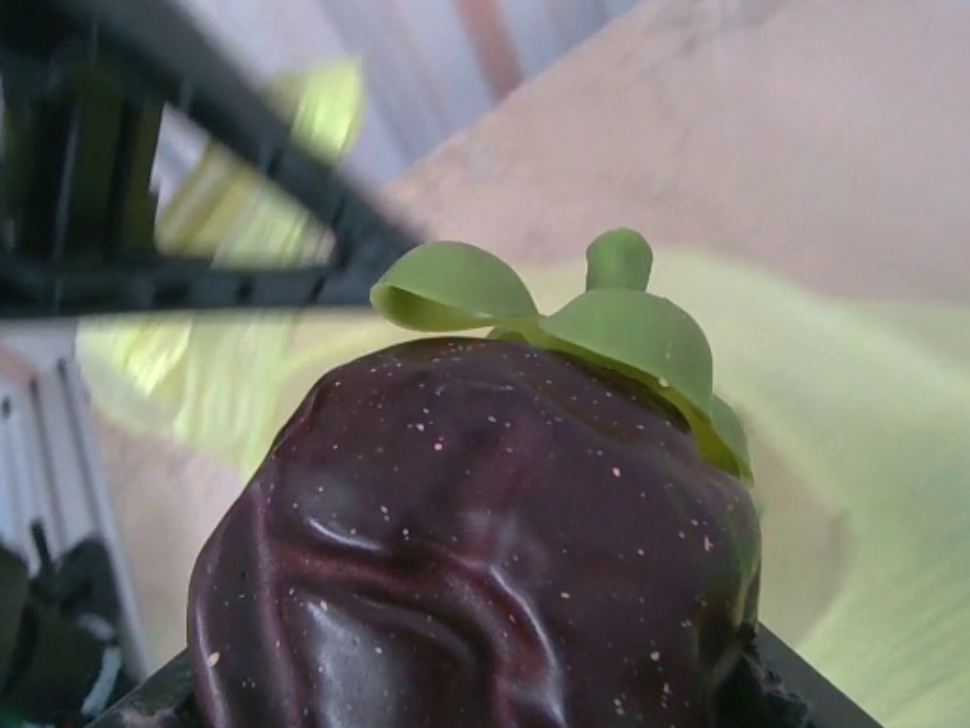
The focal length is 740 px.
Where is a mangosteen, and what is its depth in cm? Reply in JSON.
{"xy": [469, 600], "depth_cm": 6.7}
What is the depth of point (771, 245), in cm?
45.8
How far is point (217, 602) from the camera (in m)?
0.073
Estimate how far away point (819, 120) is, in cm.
50.1
